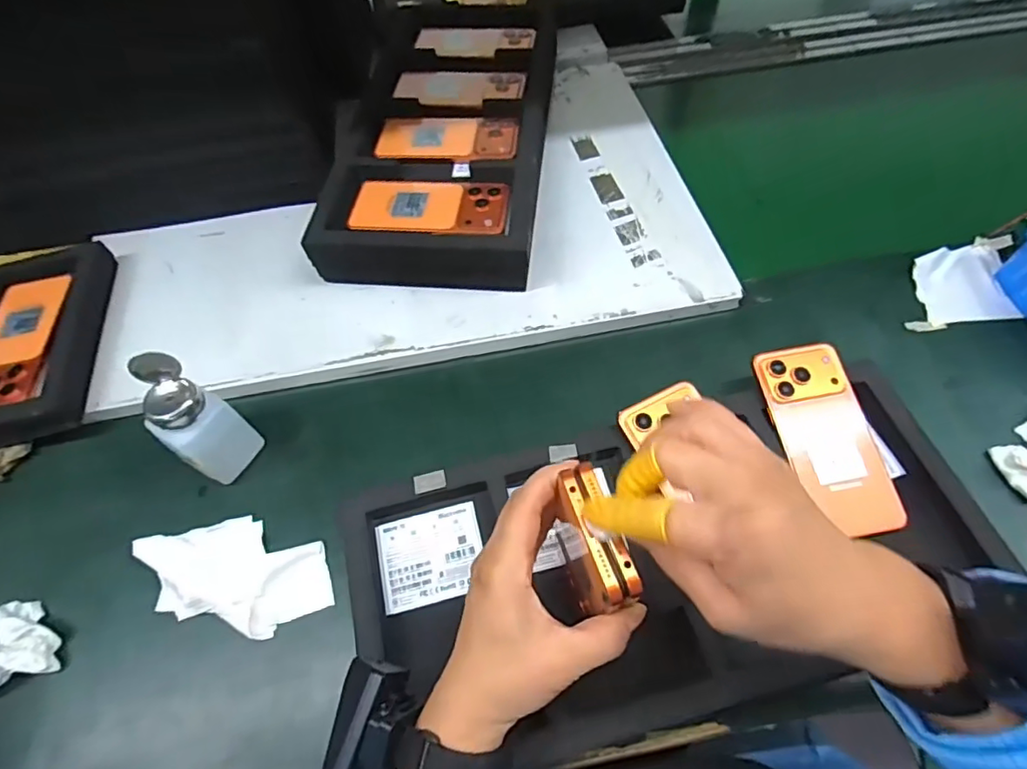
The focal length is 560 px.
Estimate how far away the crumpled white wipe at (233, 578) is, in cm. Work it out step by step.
Edge pixels: (155, 607), (329, 571)
Actual size across the line of sight ~ 14.4 cm
Size in the image = sqrt((329 - 155)**2 + (607 - 571)**2) = 178 px
Depth = focal length * actual size / size in the image = 560 * 14.4 / 178 = 45.3 cm
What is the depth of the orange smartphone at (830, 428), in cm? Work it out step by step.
Edge pixels: (789, 348), (868, 536)
Actual size across the line of sight ~ 17.2 cm
Size in the image = sqrt((868 - 789)**2 + (536 - 348)**2) = 204 px
Depth = focal length * actual size / size in the image = 560 * 17.2 / 204 = 47.2 cm
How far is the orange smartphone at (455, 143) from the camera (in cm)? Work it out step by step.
Edge pixels: (377, 140), (518, 140)
Actual size across the line of sight ~ 16.3 cm
Size in the image = 518 - 377 = 141 px
Depth = focal length * actual size / size in the image = 560 * 16.3 / 141 = 64.7 cm
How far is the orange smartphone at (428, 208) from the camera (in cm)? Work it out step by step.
Edge pixels: (352, 205), (508, 209)
Actual size across the line of sight ~ 16.1 cm
Size in the image = sqrt((508 - 352)**2 + (209 - 205)**2) = 156 px
Depth = focal length * actual size / size in the image = 560 * 16.1 / 156 = 57.8 cm
